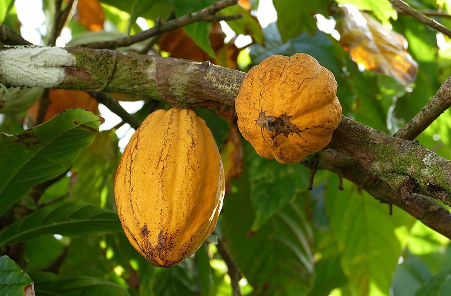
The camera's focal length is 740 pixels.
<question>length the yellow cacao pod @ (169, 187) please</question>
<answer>16.2 cm</answer>
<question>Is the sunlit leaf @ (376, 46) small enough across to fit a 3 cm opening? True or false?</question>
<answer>false</answer>
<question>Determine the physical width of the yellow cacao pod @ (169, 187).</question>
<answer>11.0 cm</answer>
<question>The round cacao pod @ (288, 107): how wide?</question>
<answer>10.6 cm</answer>
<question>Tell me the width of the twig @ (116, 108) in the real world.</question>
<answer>1.4 cm</answer>
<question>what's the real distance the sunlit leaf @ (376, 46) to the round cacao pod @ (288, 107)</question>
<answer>45.4 cm</answer>
